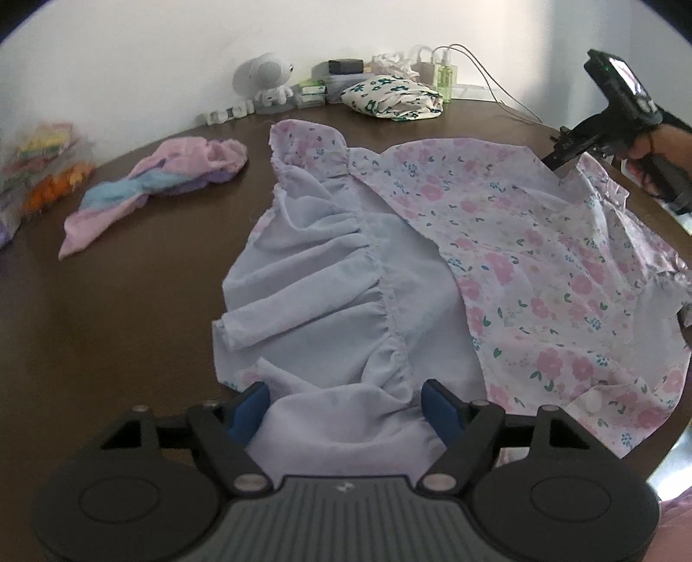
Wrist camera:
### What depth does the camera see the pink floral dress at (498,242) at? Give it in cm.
23.6 centimeters

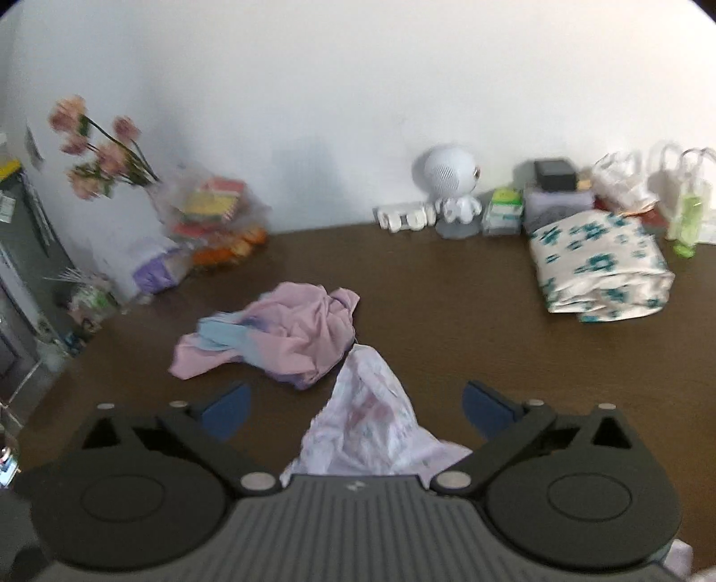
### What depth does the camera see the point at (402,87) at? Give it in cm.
44.8 centimeters

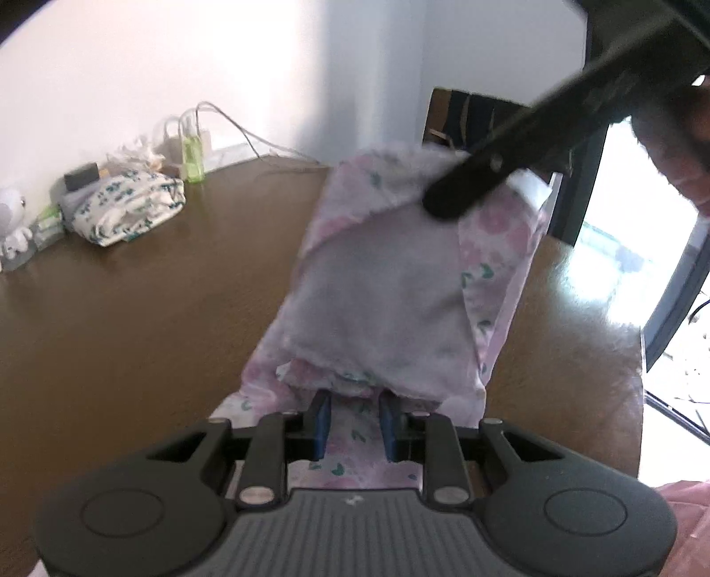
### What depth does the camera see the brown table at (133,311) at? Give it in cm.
24.4 centimeters

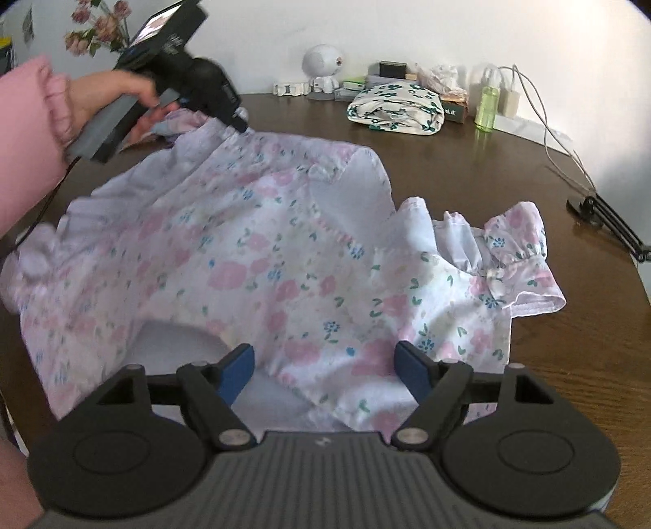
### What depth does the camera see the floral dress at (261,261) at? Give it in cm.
21.8 centimeters

